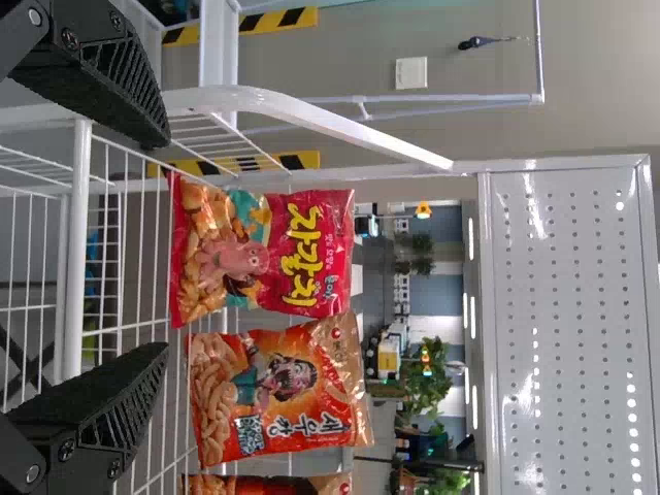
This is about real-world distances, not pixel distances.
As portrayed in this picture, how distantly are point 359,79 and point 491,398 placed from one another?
1412 millimetres

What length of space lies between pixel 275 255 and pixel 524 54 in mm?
1451

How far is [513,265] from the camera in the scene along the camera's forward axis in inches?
19.15

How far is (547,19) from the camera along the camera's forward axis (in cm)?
145.4

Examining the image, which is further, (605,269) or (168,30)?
(168,30)

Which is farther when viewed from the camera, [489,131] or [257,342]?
[489,131]

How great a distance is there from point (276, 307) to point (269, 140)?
132.7cm

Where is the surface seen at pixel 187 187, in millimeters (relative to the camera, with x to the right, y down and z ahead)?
(-161, -64, 457)

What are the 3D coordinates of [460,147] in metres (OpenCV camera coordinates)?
(0.487, -0.356, 1.501)

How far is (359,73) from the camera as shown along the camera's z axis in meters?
1.615

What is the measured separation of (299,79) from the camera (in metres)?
1.679

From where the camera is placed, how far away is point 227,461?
0.489 m

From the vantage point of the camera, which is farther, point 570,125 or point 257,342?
point 570,125

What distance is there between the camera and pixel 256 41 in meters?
1.739

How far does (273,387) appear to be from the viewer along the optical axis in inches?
18.68

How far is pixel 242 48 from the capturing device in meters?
1.757

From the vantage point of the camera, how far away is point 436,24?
1548mm

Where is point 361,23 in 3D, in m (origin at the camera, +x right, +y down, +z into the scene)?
(0.130, -0.891, 1.625)

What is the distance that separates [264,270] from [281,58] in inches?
59.01

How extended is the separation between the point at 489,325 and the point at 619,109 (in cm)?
133.5

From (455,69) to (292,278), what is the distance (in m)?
1.369
